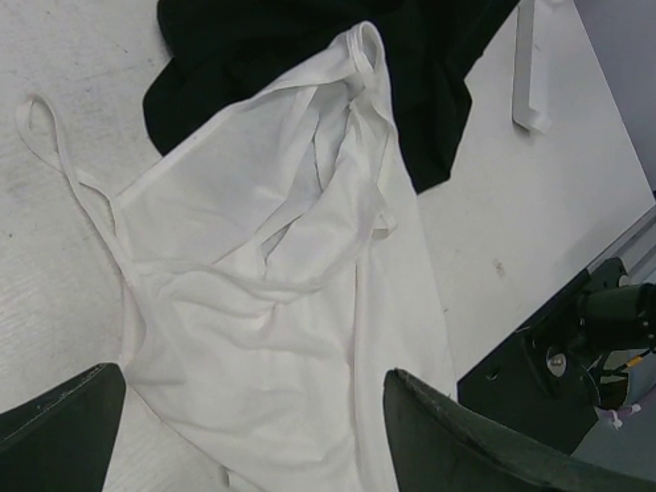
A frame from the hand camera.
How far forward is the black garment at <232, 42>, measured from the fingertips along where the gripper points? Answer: about 26.3 cm
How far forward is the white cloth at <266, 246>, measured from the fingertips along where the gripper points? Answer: about 18.4 cm
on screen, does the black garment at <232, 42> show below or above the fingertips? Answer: above
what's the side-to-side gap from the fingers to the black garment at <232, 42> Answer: left by 2.2 cm
